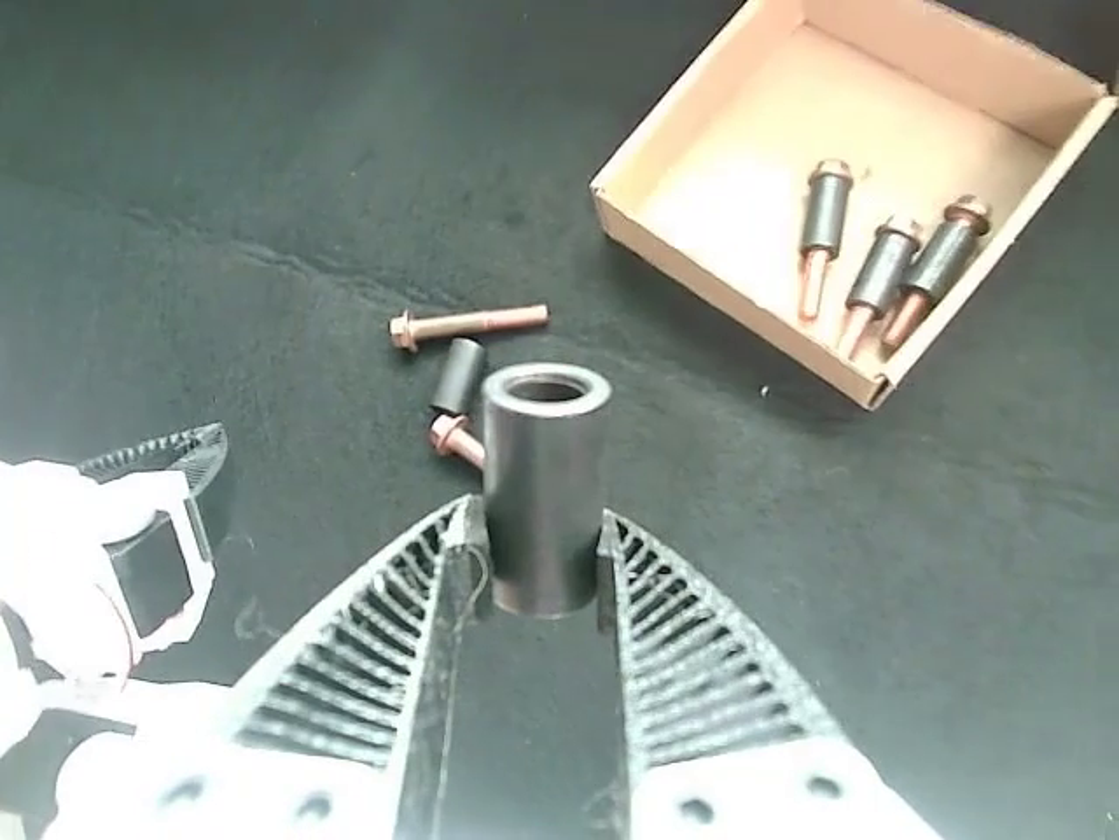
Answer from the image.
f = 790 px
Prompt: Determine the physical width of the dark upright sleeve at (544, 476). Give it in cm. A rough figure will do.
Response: roughly 2 cm

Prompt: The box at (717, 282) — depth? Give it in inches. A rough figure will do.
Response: 13 in or so.

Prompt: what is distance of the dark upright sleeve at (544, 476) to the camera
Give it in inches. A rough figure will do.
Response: Approximately 5 in.

